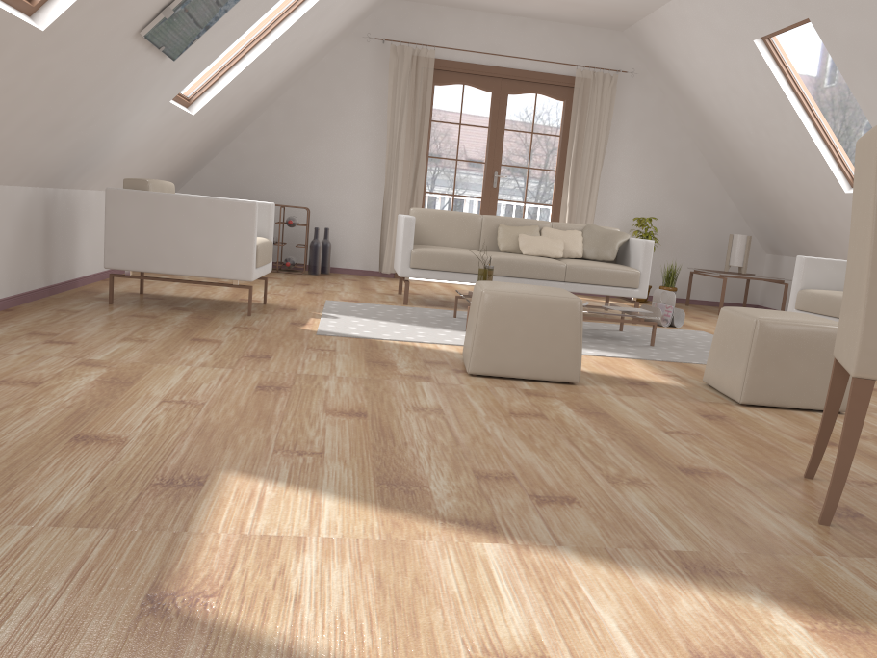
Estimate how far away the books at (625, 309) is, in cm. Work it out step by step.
Edges: (603, 308), (652, 311)
Physical size ≈ 31.1 cm
Size in the image = √((652 − 603)² + (311 − 308)²) = 49 px
Focal length ≈ 850 px
Depth = focal length × physical size / size in the image = 850 × 31.1 / 49 = 539.5 cm
